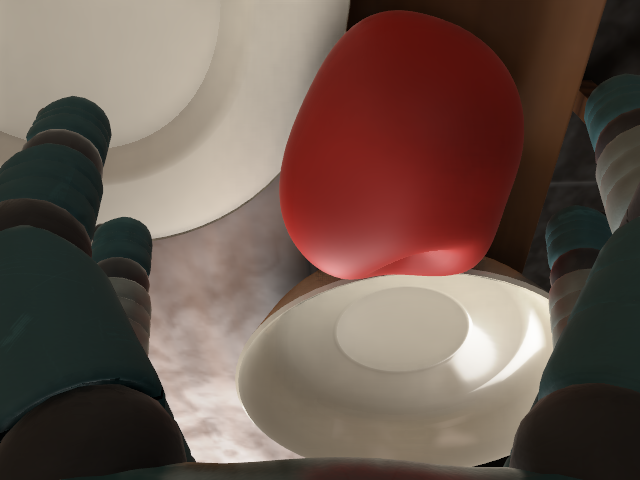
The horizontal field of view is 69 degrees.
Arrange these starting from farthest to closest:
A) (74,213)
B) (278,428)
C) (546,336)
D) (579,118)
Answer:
1. (579,118)
2. (278,428)
3. (546,336)
4. (74,213)

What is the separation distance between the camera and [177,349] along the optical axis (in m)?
0.315

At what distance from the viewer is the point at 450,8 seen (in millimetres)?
177

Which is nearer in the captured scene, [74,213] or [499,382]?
[74,213]

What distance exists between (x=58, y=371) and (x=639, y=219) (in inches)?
3.06

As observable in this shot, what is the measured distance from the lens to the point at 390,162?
0.450 ft

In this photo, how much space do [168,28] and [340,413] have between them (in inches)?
10.07

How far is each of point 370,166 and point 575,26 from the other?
111mm

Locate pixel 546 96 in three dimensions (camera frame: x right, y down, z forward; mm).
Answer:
(96, -61, 197)

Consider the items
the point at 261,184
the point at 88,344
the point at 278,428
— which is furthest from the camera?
the point at 278,428

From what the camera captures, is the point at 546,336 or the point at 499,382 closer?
the point at 546,336

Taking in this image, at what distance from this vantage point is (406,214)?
0.465 ft

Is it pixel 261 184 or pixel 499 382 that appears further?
pixel 499 382

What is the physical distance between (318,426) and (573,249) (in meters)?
0.236

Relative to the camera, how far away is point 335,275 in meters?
0.165

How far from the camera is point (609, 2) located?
90.1cm

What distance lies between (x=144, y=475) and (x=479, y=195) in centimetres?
13.0

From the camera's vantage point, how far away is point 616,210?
0.079 meters

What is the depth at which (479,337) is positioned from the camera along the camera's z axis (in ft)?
0.930

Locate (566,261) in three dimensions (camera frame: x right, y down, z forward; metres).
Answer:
(0.062, 0.005, 0.116)

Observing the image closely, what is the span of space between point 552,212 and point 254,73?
1216 mm

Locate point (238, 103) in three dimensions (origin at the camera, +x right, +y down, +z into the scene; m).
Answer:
(-0.033, -0.055, 0.189)

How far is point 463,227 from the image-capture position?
0.150 metres
